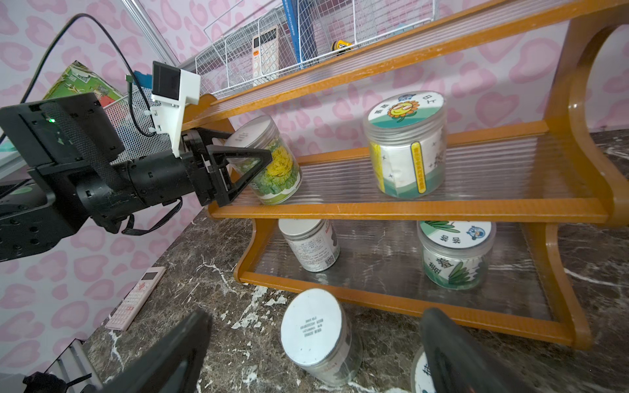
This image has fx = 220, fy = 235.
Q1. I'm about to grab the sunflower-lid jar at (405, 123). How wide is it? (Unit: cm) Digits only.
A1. 8.3

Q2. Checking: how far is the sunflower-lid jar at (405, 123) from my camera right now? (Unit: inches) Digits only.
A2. 9.0

